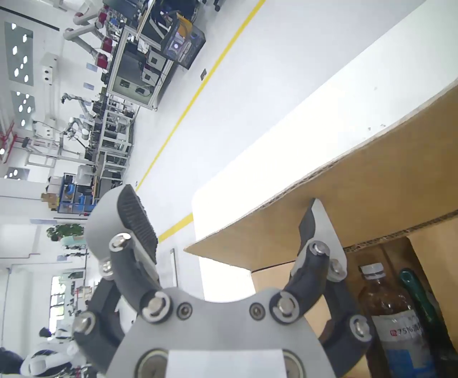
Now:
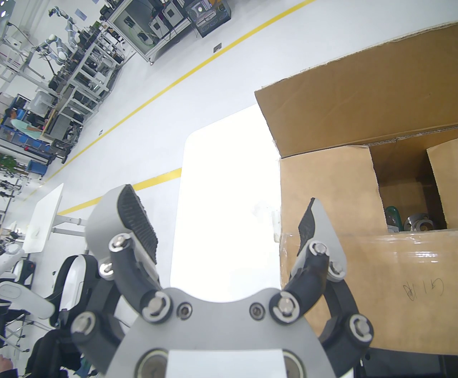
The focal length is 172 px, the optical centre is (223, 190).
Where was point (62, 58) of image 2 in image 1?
[85, 133]
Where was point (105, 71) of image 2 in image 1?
[123, 129]
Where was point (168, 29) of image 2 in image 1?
[157, 75]
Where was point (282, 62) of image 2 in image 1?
[266, 65]
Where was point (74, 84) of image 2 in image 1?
[104, 150]
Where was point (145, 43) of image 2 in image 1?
[143, 95]
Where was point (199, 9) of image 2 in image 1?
[175, 46]
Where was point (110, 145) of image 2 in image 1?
[146, 192]
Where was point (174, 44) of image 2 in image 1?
[168, 85]
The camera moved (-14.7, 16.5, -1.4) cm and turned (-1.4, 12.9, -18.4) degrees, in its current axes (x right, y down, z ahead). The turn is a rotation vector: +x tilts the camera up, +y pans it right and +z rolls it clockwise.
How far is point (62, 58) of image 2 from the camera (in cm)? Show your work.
Match in image 1: (85, 133)
Lens distortion: too large to triangulate
Depth ~ 321.3 cm
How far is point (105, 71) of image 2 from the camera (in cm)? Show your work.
Match in image 1: (123, 129)
Lens distortion: too large to triangulate
Depth ~ 387.9 cm
